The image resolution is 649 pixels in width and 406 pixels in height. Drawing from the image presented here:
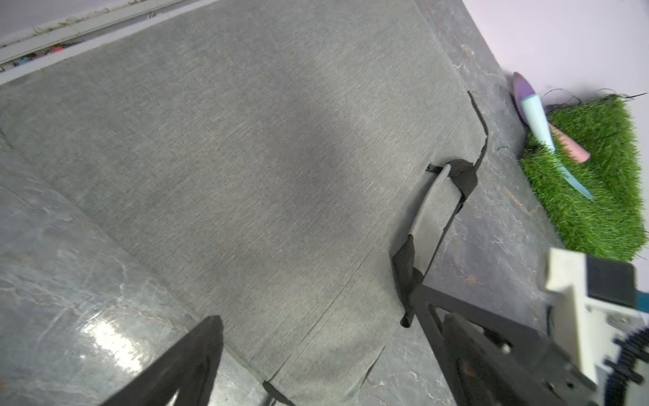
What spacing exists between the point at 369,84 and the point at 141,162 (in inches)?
8.23

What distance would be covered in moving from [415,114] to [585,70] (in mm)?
378

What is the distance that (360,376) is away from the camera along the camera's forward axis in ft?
0.663

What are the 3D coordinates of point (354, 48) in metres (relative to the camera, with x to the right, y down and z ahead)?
(0.030, -0.145, 0.233)

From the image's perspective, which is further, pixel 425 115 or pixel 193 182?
pixel 425 115

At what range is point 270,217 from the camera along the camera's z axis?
17.7 cm

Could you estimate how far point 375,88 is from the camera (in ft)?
0.784

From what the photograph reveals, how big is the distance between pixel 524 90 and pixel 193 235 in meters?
0.574

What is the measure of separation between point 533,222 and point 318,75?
0.440 m

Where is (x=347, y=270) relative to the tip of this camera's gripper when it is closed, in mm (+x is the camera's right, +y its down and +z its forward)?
(20, 6, 101)

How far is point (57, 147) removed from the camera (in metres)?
0.135

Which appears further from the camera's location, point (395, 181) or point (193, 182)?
point (395, 181)

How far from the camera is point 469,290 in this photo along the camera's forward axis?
30.1 centimetres

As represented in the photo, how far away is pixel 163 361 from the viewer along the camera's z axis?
0.068 metres

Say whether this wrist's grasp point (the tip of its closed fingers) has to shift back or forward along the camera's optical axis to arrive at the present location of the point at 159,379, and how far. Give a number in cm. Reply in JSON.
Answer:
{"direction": "back", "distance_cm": 3.2}

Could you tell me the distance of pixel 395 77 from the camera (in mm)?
257

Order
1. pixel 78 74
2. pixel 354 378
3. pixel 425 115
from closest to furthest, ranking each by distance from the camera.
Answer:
pixel 78 74, pixel 354 378, pixel 425 115

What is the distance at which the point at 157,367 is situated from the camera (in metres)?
0.066

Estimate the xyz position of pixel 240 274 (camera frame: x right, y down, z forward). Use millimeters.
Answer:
(-62, 52, 168)

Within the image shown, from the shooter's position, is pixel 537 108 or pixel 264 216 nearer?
pixel 264 216

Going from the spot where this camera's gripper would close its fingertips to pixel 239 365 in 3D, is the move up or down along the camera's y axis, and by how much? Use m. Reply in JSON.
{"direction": "down", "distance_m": 0.068}

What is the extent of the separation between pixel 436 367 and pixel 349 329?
144 millimetres

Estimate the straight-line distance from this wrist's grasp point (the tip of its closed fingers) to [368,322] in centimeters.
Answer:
13.0

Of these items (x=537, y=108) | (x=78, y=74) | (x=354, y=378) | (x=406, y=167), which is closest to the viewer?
(x=78, y=74)

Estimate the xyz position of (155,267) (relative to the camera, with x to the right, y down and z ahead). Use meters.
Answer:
(-0.118, 0.044, 0.158)

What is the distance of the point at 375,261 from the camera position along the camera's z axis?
0.695 ft

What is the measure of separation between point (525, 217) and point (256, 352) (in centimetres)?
45.9
